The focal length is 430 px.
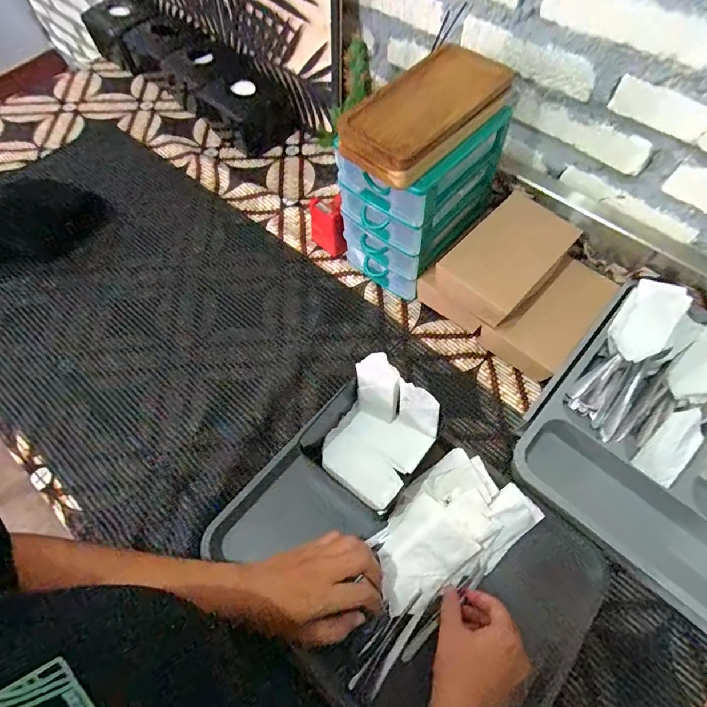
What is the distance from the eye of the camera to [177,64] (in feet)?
2.839

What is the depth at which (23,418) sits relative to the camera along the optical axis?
55.4cm

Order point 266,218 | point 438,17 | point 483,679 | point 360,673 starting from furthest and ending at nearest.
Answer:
point 266,218, point 438,17, point 360,673, point 483,679

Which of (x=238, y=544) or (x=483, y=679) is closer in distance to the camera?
(x=483, y=679)

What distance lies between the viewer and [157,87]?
0.859 m

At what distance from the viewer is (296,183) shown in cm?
73.6

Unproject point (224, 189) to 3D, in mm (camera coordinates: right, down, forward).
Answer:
(-217, -278, 737)

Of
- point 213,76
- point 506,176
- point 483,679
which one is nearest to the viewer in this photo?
point 483,679

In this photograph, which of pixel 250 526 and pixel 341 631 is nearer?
pixel 341 631

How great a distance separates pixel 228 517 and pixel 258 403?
144 mm

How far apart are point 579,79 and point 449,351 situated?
1.186ft

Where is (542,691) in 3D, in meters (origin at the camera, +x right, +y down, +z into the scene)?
(0.179, 0.319, 0.397)

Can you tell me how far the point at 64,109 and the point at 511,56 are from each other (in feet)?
2.695

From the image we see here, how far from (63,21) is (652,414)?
189.9 centimetres

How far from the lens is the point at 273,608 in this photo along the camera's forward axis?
0.356 metres

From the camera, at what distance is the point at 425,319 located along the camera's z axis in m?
0.611

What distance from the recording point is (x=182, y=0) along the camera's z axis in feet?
2.827

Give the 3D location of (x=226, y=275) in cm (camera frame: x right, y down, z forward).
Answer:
(-19.3, -11.9, 66.4)

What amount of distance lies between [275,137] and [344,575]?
2.449 feet

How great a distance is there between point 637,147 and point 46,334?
0.819m

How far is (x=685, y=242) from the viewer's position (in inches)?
21.15

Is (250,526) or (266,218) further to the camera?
(266,218)

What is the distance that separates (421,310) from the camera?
24.38 inches
